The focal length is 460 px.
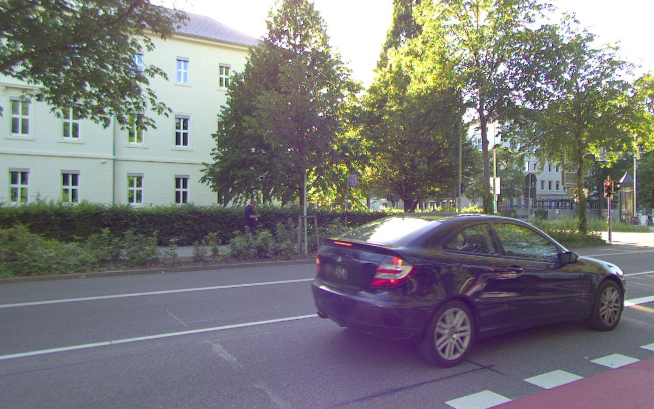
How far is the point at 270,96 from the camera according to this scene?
45.3 feet

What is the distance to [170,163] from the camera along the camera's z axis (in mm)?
32351

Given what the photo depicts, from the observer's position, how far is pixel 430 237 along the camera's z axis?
5599 millimetres

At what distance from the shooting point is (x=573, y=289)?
539cm

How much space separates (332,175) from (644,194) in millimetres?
47984

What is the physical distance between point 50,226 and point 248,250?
23.2ft

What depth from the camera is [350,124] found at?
2467 cm

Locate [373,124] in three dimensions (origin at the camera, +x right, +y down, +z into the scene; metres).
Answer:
(2.53, -4.24, 25.34)

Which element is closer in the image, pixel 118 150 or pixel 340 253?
pixel 340 253

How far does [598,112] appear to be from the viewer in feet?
63.8

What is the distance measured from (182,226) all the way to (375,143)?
1052 cm

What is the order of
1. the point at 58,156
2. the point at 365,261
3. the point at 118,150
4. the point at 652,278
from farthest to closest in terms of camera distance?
the point at 118,150, the point at 58,156, the point at 652,278, the point at 365,261

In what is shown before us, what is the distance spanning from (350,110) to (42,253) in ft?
52.2

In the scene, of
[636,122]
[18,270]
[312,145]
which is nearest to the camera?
[18,270]

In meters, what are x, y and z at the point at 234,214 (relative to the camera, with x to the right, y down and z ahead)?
(-3.83, 0.38, 19.22)

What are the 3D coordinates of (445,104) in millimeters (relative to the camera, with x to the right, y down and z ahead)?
(4919, -3999, 19177)

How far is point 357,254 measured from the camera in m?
4.01

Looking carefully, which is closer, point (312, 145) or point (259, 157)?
point (312, 145)

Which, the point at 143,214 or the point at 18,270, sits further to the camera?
the point at 143,214

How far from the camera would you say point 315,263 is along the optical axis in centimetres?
424

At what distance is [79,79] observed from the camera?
10865mm

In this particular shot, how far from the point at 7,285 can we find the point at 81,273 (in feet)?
5.73

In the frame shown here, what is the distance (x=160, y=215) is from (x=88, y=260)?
618 cm
